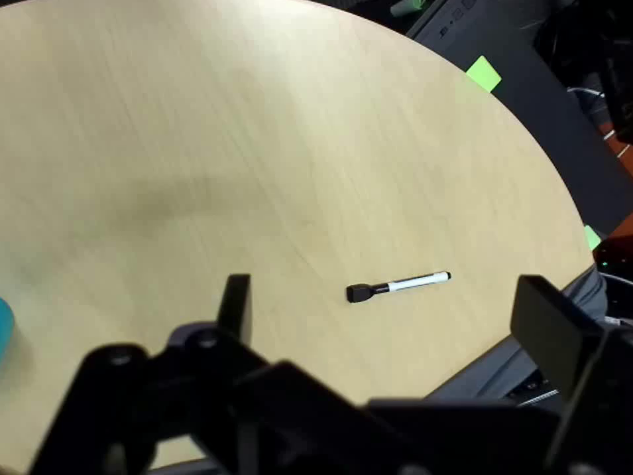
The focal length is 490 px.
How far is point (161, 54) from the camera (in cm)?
42.1
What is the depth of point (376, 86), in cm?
47.3
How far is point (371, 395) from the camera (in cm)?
61.3
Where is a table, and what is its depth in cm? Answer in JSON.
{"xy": [193, 130], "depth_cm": 45.0}
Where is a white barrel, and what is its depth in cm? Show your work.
Location: (418, 281)
Opposite edges: (389, 287), (449, 275)
Size in the image = √((449 - 389)² + (287 - 275)²) = 61 px
Physical size ≈ 7.4 cm
Depth = focal length · physical size / size in the image = 490 · 7.4 / 61 = 59.4 cm
